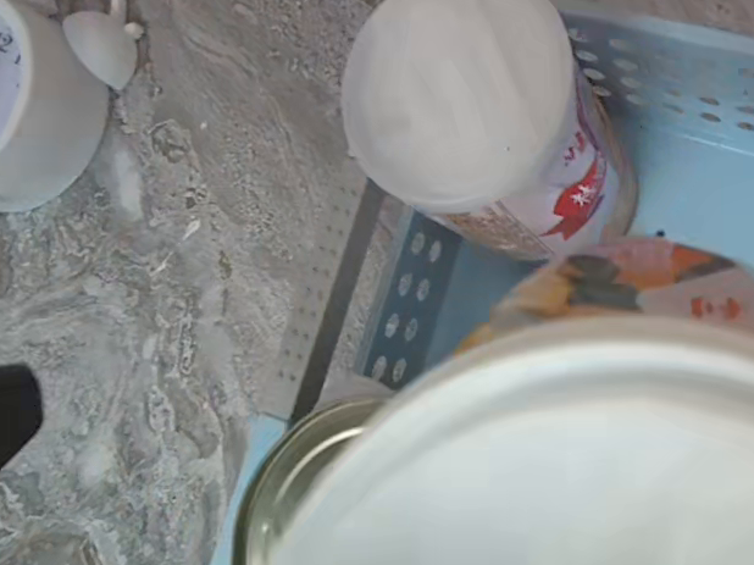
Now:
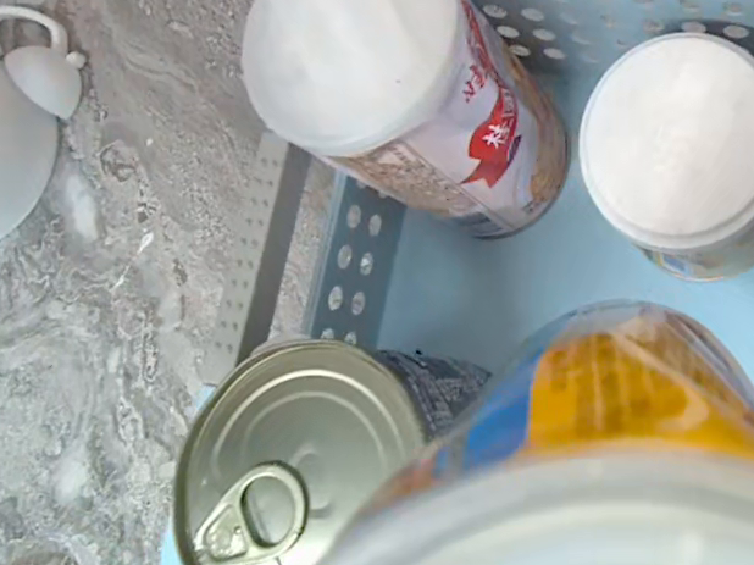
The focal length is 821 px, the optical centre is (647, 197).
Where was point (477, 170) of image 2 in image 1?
[558, 225]
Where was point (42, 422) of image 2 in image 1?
[70, 400]
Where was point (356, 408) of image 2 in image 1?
hidden
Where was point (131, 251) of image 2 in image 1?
[175, 236]
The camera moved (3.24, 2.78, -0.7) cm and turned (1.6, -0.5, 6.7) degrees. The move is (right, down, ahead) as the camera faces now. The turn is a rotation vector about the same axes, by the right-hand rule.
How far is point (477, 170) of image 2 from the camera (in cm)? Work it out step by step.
In image 1: (558, 225)
Lens distortion: small
Without the rotation = (558, 225) rotated by (-1.6, 0.5, -6.7) degrees = (570, 258)
Shift in x = 570 - 477 = 93 px
Pixels from centre = 570 - 647 = -77 px
Depth = (focal length * move right - pixels from centre * move ahead) / shift = (821 * 3.24 - (-77) * (-0.7)) / 93 = (2660.04 - 53.9) / 93 = 2606.14 / 93 = 28.0 cm
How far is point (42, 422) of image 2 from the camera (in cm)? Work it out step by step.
In image 1: (70, 400)
Lens distortion: small, but non-square pixels can throw off triangulation
Estimated depth: about 36.3 cm
